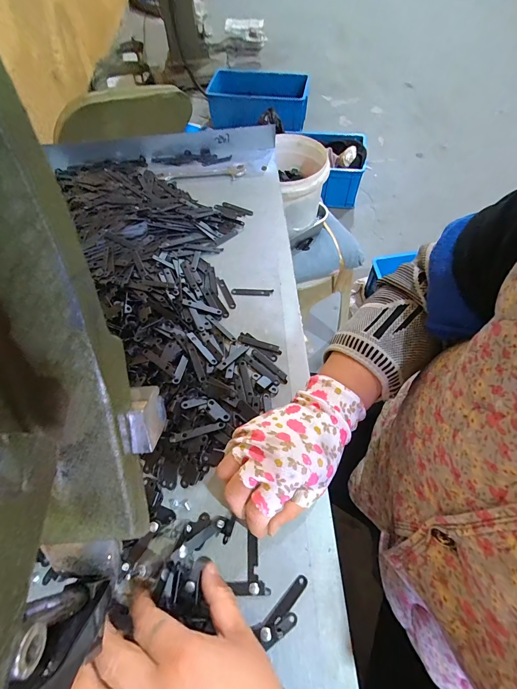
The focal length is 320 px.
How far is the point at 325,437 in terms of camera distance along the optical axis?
26.7 centimetres

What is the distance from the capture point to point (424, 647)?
30.7 centimetres

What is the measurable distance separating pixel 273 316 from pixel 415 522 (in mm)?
250

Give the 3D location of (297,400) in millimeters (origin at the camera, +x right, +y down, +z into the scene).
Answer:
(37, 53, 300)

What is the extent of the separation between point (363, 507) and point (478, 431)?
23.9 centimetres

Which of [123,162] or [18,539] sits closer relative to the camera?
[18,539]

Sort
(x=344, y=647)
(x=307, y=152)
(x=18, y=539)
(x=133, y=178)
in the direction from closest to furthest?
(x=18, y=539)
(x=344, y=647)
(x=133, y=178)
(x=307, y=152)

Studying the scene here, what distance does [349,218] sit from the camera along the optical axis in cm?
160.1

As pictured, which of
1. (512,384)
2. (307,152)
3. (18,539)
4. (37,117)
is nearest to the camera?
(18,539)

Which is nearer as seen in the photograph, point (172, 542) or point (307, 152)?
point (172, 542)

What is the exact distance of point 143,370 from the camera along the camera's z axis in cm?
34.8

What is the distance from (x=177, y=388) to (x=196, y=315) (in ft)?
0.313

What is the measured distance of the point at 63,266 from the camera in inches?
3.57

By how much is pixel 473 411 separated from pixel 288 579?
201 mm

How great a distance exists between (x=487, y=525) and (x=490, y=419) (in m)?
0.067

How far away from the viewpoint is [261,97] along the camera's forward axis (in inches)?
73.22

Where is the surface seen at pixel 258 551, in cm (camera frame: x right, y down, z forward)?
(0.0, 18.1, 27.6)

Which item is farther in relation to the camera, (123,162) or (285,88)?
(285,88)

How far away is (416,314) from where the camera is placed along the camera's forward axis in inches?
12.43

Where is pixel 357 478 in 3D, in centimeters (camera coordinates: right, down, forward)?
(13.3, 18.1, 42.6)

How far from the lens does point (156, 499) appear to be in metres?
0.295

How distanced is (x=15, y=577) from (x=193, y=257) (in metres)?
0.404

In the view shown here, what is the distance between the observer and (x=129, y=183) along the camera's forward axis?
0.497 m
